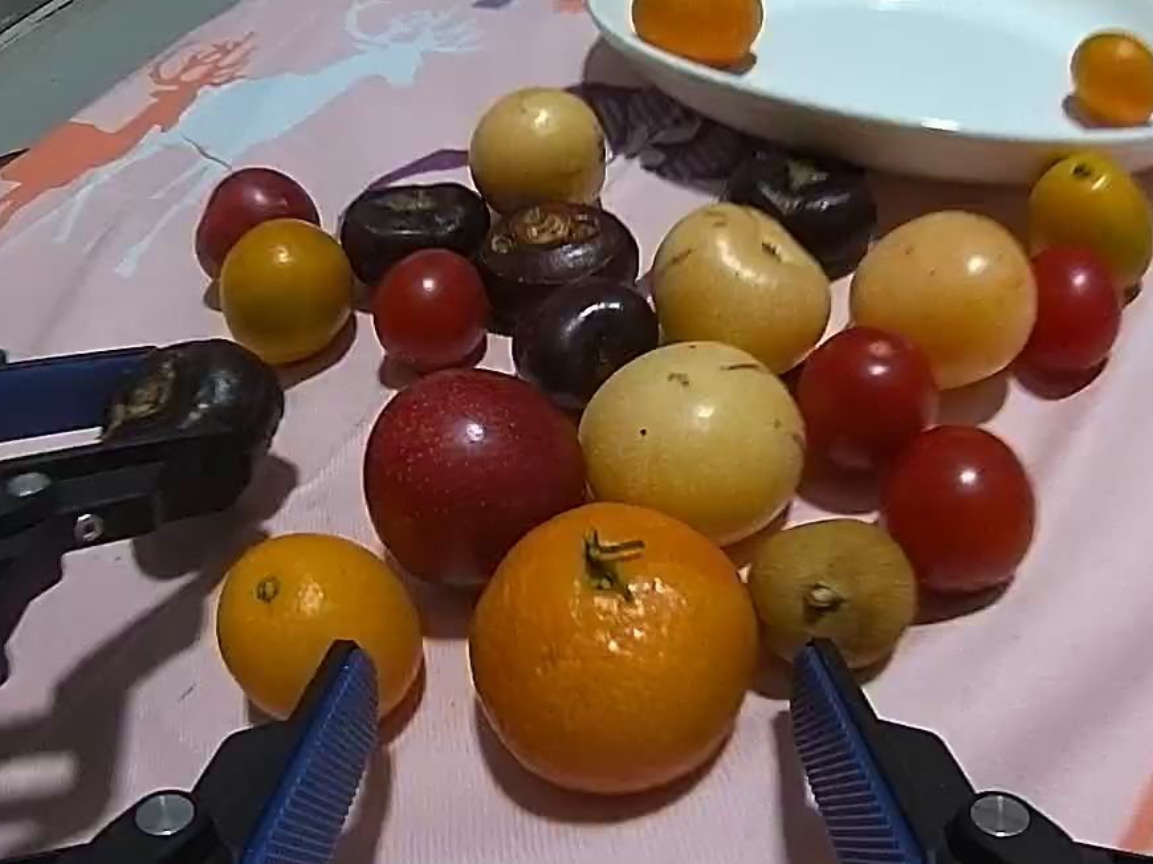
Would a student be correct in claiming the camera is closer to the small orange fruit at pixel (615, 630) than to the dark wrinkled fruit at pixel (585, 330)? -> Yes.
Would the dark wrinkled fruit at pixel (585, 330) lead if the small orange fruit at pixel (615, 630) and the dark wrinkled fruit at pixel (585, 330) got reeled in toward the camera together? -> No.
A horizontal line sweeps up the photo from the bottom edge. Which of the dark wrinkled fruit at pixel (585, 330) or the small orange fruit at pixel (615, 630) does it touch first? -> The small orange fruit.
